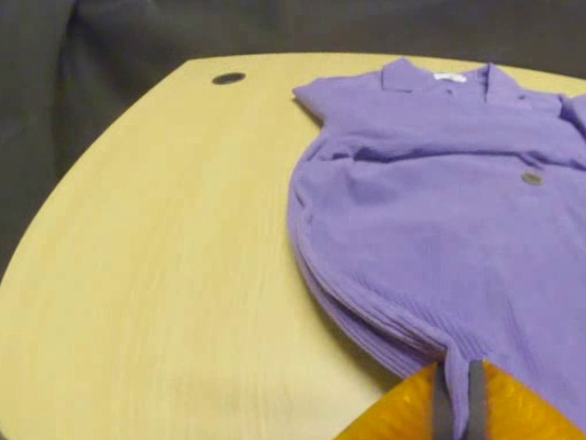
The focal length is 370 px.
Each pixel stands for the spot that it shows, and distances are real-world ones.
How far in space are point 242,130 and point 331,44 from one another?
1.328 ft

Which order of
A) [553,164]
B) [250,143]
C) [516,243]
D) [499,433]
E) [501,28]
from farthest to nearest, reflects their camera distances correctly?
[501,28], [250,143], [553,164], [516,243], [499,433]

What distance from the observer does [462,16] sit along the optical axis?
0.59 meters

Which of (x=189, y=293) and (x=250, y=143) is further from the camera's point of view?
(x=250, y=143)

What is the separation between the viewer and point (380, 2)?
617 mm

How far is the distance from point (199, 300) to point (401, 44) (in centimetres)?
68.8

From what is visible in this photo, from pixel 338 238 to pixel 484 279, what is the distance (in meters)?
0.11

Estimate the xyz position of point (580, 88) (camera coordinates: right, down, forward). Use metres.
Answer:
(0.572, -0.332, 0.547)

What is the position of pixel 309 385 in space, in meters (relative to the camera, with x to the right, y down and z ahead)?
(0.001, 0.109, 0.200)

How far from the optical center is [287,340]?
0.743ft

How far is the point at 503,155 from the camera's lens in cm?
33.8

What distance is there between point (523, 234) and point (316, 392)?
0.22 m

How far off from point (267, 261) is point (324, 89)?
31.6 cm

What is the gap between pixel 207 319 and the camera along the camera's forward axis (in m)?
0.25

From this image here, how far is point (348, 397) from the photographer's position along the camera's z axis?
7.44 inches

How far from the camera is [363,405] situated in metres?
0.18

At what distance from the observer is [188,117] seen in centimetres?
50.9

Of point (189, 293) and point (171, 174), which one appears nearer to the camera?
point (189, 293)

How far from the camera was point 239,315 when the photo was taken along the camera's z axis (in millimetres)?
248

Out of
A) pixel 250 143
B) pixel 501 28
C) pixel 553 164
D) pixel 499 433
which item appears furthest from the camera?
pixel 501 28

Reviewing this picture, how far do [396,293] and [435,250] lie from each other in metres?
0.06

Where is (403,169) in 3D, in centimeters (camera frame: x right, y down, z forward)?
(10.2, -5.5, 32.9)

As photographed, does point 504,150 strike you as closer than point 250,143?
Yes
